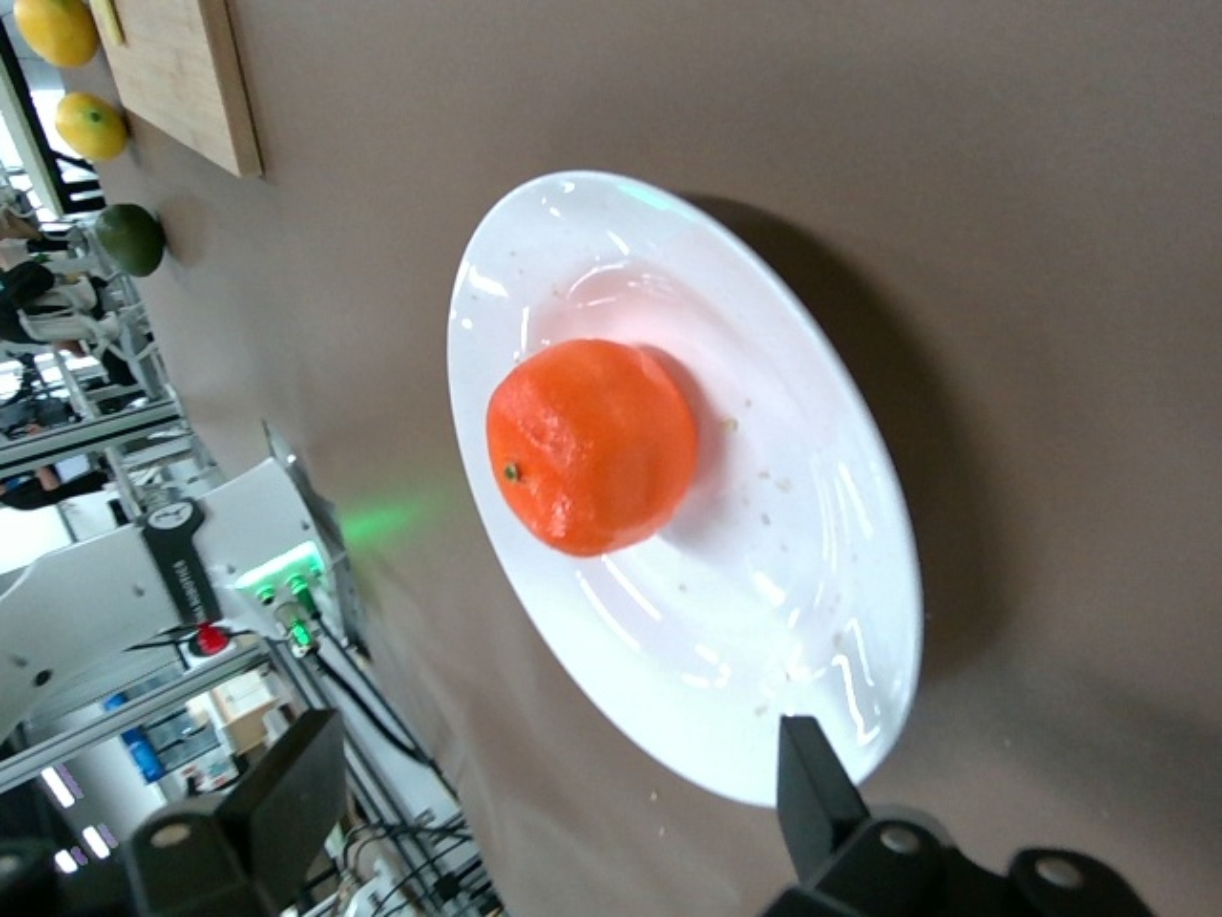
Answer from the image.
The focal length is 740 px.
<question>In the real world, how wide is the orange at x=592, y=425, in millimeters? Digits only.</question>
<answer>69</answer>
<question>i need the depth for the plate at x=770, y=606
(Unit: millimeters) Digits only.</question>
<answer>250</answer>
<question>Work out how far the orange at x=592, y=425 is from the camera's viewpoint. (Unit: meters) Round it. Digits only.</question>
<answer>0.22</answer>
